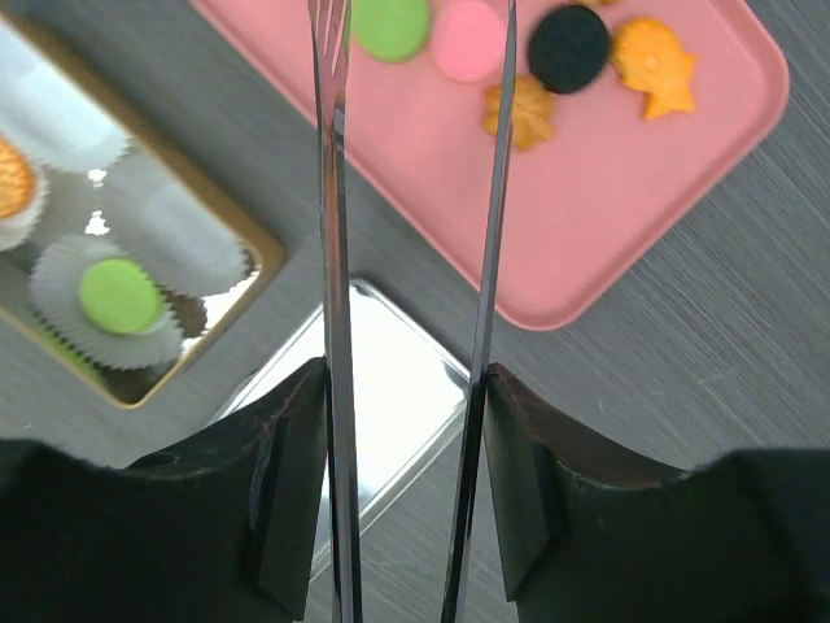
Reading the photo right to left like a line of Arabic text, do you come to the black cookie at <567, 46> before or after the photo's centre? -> before
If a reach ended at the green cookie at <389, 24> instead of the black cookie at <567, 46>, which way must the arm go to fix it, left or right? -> right
